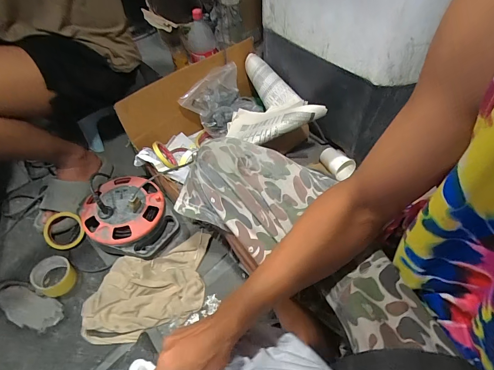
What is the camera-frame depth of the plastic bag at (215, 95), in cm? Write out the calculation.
Edges: (178, 103), (236, 67)
Physical size parallel to the image plane: about 20.3 cm
Size in pixels = sqrt((236 - 178)^2 + (103 - 67)^2) = 68 px
Focal length: about 300 px
Distance from the camera = focal length * physical size / size in pixels = 300 * 20.3 / 68 = 89.6 cm
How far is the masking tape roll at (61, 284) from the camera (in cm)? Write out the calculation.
Edges: (29, 276), (77, 276)
Physical size parallel to the image plane: about 11.9 cm
Size in pixels = 77 - 29 = 48 px
Distance from the camera = focal length * physical size / size in pixels = 300 * 11.9 / 48 = 74.4 cm
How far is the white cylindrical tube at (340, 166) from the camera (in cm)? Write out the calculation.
Edges: (324, 149), (350, 175)
Physical size parallel to the image plane: about 11.1 cm
Size in pixels = sqrt((350 - 324)^2 + (175 - 149)^2) = 37 px
Distance from the camera = focal length * physical size / size in pixels = 300 * 11.1 / 37 = 90.0 cm
